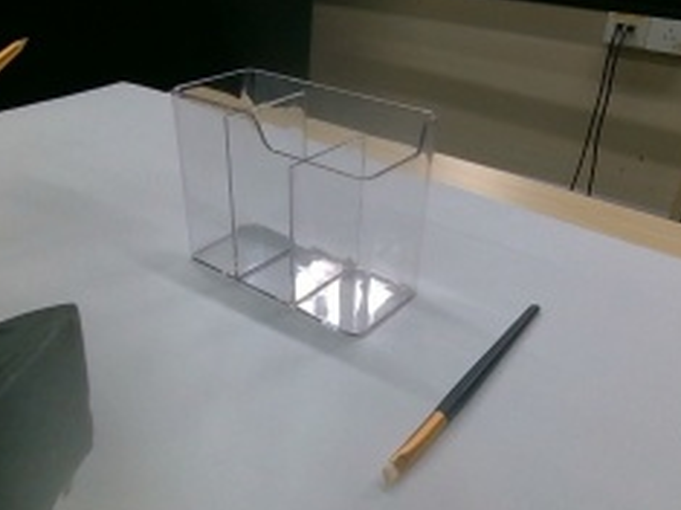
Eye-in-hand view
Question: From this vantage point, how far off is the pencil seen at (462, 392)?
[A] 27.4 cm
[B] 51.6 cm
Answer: [A] 27.4 cm

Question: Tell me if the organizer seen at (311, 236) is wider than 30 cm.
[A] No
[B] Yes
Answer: [A] No

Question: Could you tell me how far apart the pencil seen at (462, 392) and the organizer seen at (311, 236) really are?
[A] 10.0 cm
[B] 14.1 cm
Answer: [A] 10.0 cm

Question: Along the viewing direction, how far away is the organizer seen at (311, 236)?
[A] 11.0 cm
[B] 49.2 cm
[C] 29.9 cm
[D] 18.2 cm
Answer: [C] 29.9 cm

